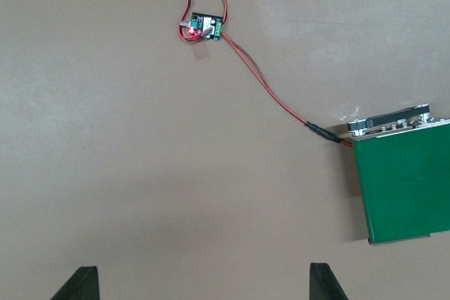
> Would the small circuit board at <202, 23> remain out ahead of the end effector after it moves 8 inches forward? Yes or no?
yes
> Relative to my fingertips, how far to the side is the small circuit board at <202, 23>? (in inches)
1.2 left
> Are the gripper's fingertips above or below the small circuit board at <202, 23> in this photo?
below
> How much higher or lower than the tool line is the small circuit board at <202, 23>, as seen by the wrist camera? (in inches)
8.0 up
